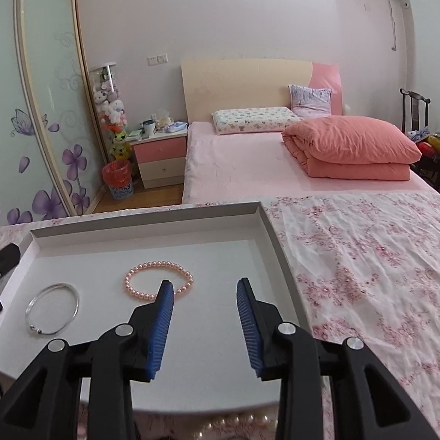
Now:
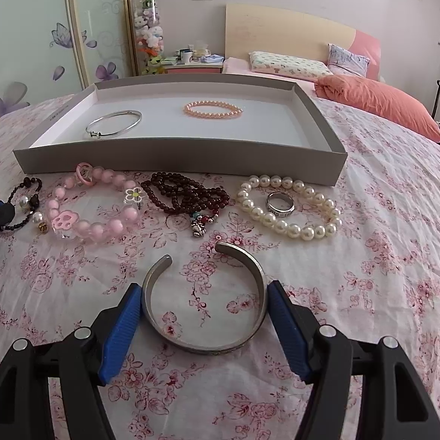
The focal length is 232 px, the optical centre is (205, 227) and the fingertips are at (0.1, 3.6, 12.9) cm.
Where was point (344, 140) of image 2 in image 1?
[329, 286]
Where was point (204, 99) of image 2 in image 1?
[148, 258]
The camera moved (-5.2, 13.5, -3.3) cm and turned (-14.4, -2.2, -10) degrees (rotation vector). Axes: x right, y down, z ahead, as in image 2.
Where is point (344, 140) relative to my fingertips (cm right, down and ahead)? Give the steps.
Same point in image 1: (329, 286)
Lens distortion: too large to triangulate
Estimated depth ≈ 23.5 cm
Right of the camera ≈ 17.2 cm
Down from the camera ≈ -10.7 cm
From the fingertips = (right, down, depth) − fingertips = (17.2, -10.7, 23.5) − (0.1, 3.6, 12.9) = (17.1, -14.3, 10.6) cm
Is that point where the fingertips would close? no
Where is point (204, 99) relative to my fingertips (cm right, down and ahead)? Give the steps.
Same point in image 1: (148, 258)
Lens distortion: too large to triangulate
Estimated depth ≈ 28.9 cm
Right of the camera ≈ -0.1 cm
Down from the camera ≈ -17.8 cm
From the fingertips = (right, down, depth) − fingertips = (-0.1, -17.8, 28.9) − (0.1, 3.6, 12.9) = (-0.2, -21.4, 16.0) cm
Is that point where the fingertips would close? no
